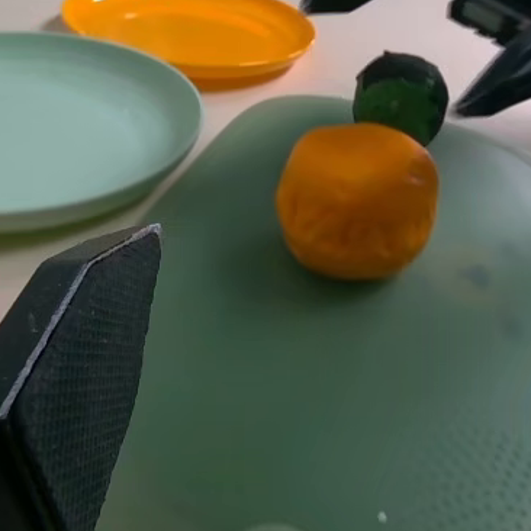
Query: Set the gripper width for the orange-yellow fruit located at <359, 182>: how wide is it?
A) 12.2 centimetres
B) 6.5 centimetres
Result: B
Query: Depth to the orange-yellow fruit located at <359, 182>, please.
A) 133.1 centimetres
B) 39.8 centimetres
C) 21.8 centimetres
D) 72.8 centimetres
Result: C
